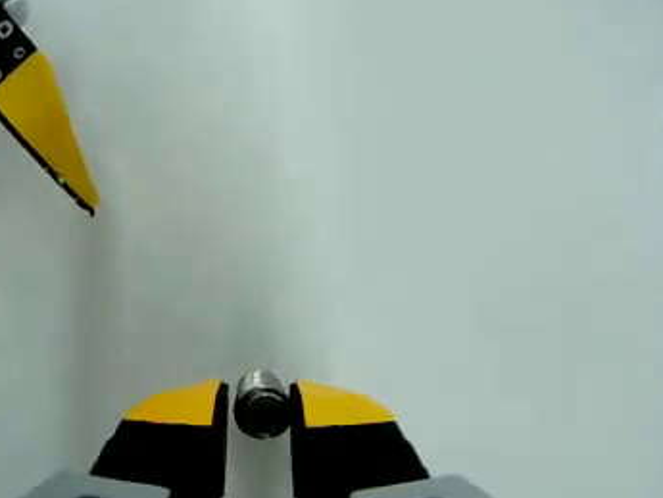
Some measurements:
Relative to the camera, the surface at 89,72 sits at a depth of 16.9 cm.
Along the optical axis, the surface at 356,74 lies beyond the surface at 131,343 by 5.2 cm.
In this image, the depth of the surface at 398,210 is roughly 18.7 cm.
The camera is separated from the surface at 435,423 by 16.8 cm.
